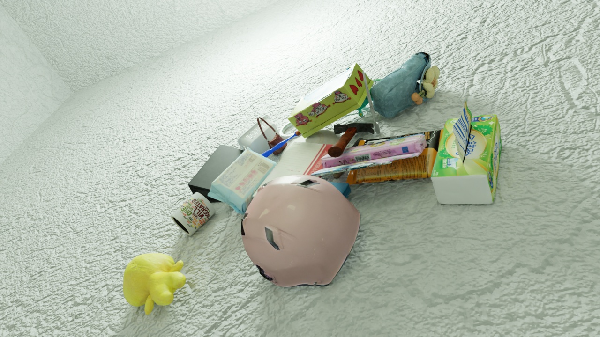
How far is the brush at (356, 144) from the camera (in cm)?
108.5
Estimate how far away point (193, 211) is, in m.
1.105
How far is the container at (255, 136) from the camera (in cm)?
130.1
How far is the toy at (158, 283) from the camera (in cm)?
96.6
